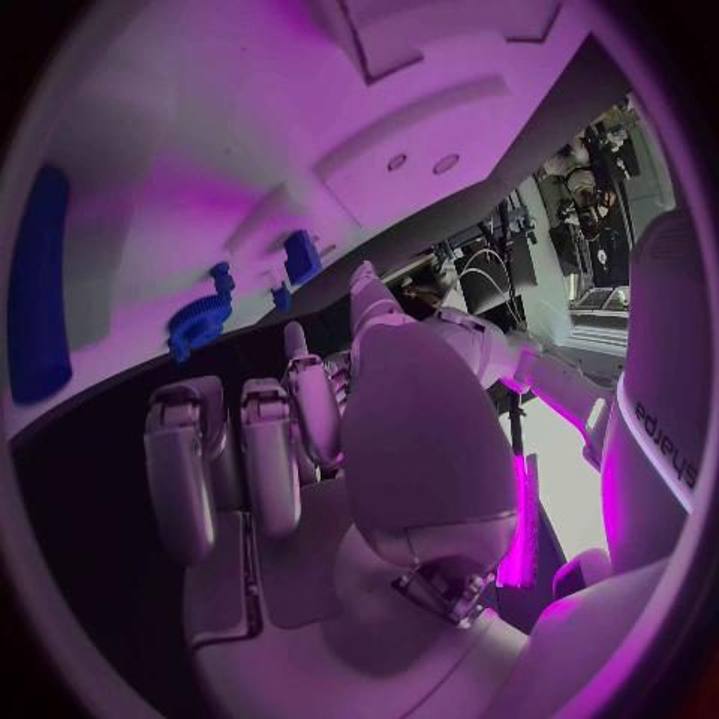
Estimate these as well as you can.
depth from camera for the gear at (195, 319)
5.3 inches

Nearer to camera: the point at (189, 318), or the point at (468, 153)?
the point at (468, 153)

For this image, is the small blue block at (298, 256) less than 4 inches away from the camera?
nope

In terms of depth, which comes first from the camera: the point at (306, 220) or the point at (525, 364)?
the point at (306, 220)

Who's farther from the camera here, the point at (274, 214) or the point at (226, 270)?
the point at (226, 270)

